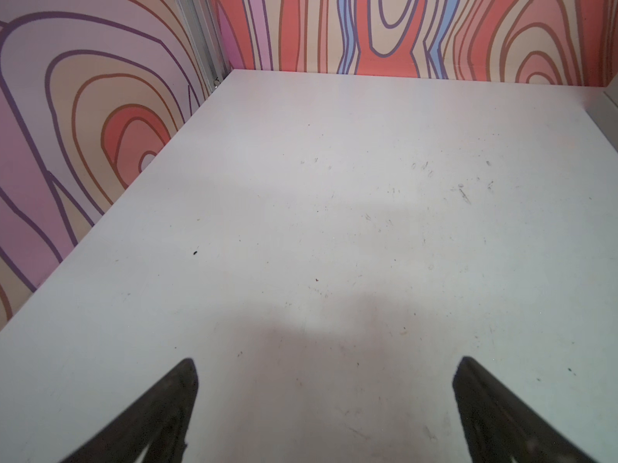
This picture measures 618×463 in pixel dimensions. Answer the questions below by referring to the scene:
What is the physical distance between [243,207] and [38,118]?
0.197 metres

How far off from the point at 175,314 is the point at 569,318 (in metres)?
0.251

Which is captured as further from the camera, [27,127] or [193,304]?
[27,127]

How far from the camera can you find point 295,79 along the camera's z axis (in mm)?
371

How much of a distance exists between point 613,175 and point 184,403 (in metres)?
0.351

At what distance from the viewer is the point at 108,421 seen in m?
0.148

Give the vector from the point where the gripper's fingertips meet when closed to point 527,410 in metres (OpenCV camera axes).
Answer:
(0.052, -0.005, -0.029)

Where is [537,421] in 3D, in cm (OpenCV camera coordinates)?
(5.7, 4.4, 6.2)

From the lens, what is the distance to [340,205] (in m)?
0.222

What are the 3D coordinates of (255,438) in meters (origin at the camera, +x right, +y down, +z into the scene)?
(-0.026, 0.098, 0.135)

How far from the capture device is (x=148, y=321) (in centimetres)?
17.9

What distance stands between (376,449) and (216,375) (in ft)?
0.306

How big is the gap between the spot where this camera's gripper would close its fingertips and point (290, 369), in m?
0.064

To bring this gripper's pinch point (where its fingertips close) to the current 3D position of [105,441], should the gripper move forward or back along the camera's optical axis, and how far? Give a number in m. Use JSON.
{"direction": "back", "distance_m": 0.030}

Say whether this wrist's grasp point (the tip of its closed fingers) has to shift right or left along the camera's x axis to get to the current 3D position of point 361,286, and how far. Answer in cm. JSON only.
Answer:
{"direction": "right", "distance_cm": 3.2}

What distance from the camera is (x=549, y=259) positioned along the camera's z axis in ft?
0.570

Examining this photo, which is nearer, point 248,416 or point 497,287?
point 248,416

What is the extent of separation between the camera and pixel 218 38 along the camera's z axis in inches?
16.01

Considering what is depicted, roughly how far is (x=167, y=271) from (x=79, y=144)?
18.4 centimetres

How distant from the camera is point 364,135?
27.8 cm

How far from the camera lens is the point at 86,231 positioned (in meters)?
0.295

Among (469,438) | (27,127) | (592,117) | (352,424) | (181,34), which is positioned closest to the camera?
(469,438)

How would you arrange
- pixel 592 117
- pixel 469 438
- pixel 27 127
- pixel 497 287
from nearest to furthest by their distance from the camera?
1. pixel 469 438
2. pixel 497 287
3. pixel 27 127
4. pixel 592 117

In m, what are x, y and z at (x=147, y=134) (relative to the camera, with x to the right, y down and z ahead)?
(-0.208, -0.119, 0.349)

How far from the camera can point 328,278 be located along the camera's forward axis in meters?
0.183

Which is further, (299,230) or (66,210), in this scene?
(66,210)

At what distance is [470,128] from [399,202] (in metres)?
0.138
